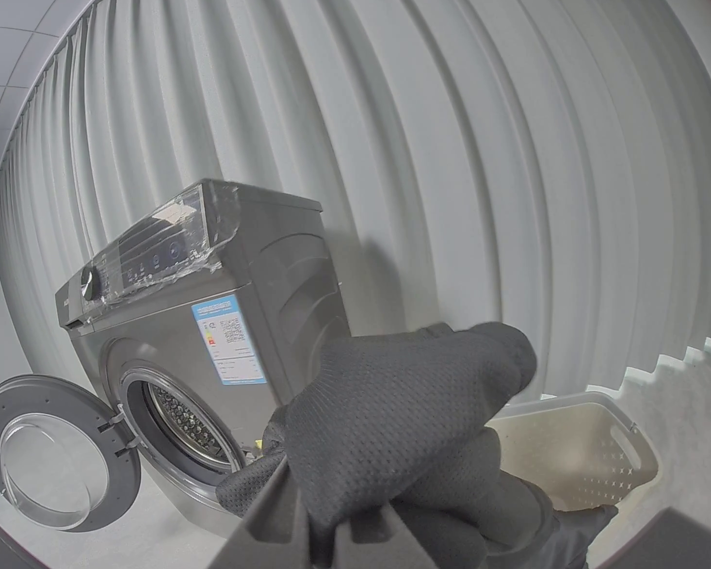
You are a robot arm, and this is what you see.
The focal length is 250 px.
Prompt: How far does the camera sit from the surface at column 393, row 219? (in inches) No need to be exact.
Response: approximately 29 inches

Prompt: Where along the depth axis is the surface at column 115, row 168, counting from the camera? (in inches) No need to be exact.
Response: approximately 31 inches

Prompt: need distance the surface at column 426, row 221 to the surface at column 343, row 100
(in inches) No need to be exact.
Response: approximately 18 inches

Prompt: Estimate how far the surface at column 204, row 534 lies from the surface at column 393, row 219 in the physical scene. (in inches) No need to be exact.
Response: approximately 46 inches

